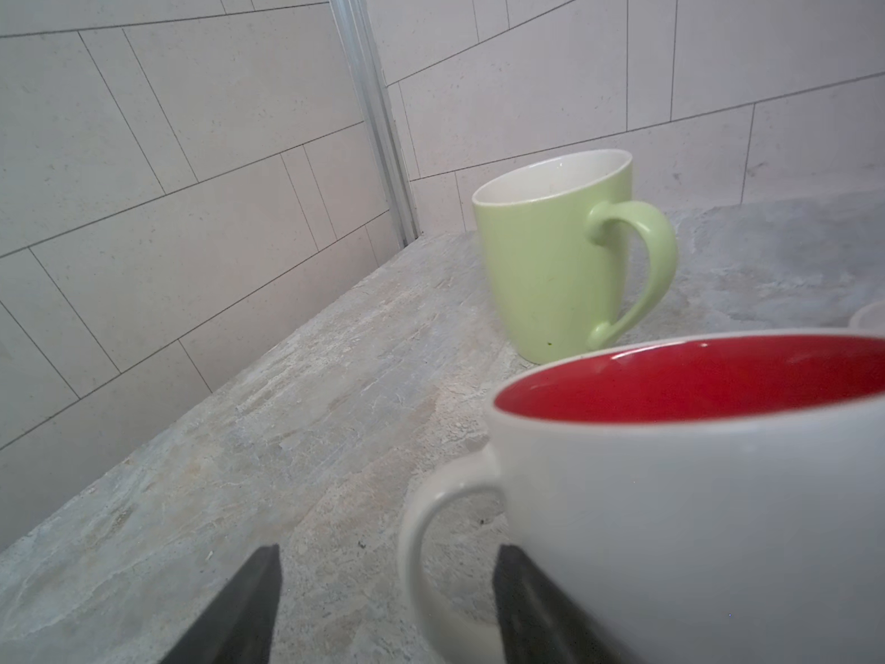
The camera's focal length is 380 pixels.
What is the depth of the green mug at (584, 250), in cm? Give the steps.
Physical size ~ 9.2 cm
Endpoints: (489, 279), (670, 225)
Apparent size = sqrt((670 - 489)**2 + (279 - 225)**2) = 189 px
Distance = focal length * physical size / apparent size = 380 * 9.2 / 189 = 18.5 cm
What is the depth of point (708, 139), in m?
0.38
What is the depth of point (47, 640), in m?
0.20
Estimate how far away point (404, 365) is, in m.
0.30
